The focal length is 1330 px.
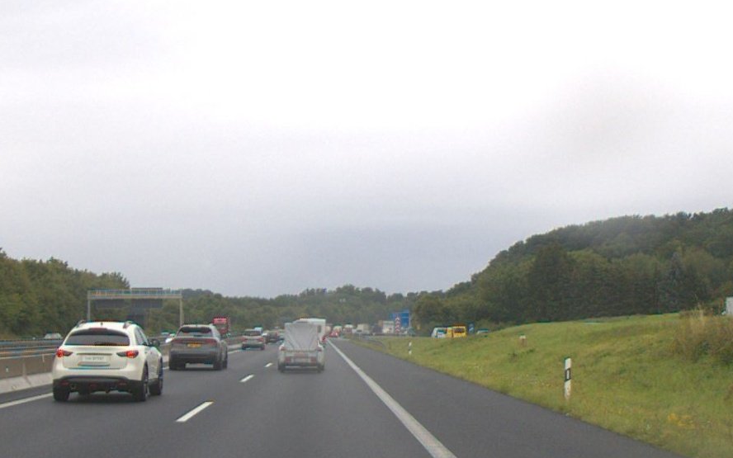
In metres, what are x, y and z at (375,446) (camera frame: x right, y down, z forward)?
(0.13, 2.81, 17.95)

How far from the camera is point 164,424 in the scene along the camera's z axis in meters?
21.3

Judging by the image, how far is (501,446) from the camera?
709 inches

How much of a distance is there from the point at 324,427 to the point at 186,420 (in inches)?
109

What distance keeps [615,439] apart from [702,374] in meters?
12.3

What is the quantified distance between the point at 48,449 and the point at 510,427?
777 centimetres

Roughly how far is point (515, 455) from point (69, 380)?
501 inches

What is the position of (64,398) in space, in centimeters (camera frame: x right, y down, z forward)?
(-614, 328, 2690)

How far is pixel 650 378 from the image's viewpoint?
110 ft

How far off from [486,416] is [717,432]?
499cm

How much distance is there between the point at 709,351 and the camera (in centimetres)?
3315

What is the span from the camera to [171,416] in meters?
23.5

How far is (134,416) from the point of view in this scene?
922 inches

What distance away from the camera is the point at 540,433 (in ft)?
66.8

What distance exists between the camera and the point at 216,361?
167ft

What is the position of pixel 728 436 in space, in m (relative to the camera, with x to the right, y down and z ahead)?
(5.35, 2.93, 19.63)

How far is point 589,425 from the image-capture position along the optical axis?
22207mm
